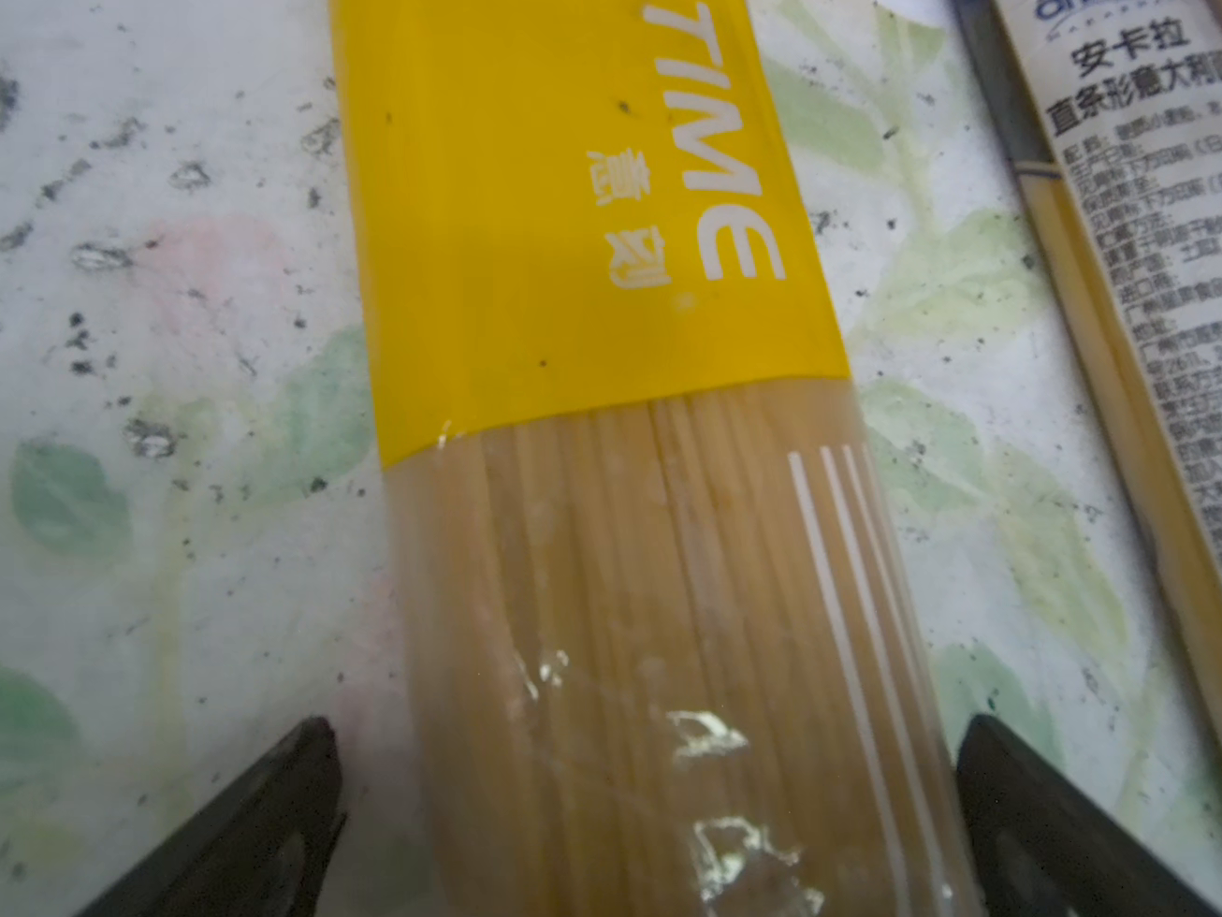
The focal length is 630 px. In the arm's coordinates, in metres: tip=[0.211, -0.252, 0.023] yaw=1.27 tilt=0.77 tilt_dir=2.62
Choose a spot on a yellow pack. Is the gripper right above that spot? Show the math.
Yellow pack: pixel (582, 225)
Spot straight below the gripper: (644, 763)
Gap right in the image ≈ -0.013 m
Gap up in the image ≈ 0.071 m
Image right, in the arm's axes = (cos(yaw), sin(yaw)) = (cos(1.27), sin(1.27)) = (0.296, 0.955)
Image up, in the arm's axes = (-sin(yaw), cos(yaw)) = (-0.955, 0.296)
Move = gap right * image right + gap up * image up = -0.013 * (0.296, 0.955) + 0.071 * (-0.955, 0.296) = (-0.072, 0.009) m
Target = tip + move = (0.211, -0.252) + (-0.072, 0.009) = (0.139, -0.243) m
Distance to move = sqrt((-0.072)^2 + 0.009^2) = 0.073 m
Lined up (within 0.02 m)? 0.073 >= 0.02, so no
